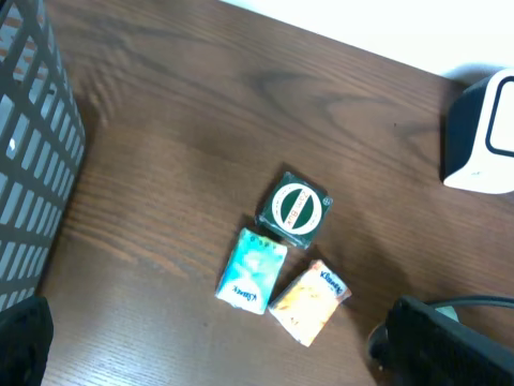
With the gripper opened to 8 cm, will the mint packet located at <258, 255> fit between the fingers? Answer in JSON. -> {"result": true}
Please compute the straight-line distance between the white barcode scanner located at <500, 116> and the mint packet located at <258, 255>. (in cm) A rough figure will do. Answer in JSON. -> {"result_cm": 30}
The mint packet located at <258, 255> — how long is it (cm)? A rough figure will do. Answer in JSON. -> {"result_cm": 8}
